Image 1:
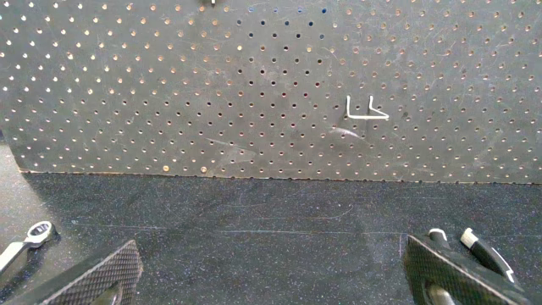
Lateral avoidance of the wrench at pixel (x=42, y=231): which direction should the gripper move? right
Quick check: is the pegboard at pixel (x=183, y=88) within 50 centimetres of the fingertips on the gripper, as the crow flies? yes
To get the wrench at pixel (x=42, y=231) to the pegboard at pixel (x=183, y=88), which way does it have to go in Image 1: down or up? up
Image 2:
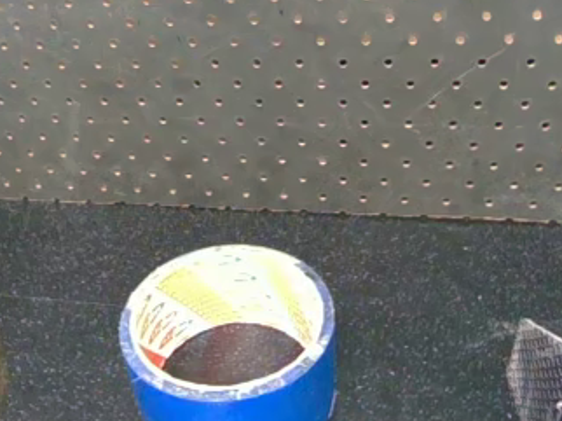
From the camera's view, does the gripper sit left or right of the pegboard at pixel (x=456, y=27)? left
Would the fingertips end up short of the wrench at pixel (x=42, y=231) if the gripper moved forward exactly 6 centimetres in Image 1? yes
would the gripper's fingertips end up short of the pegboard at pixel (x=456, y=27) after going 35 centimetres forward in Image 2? no
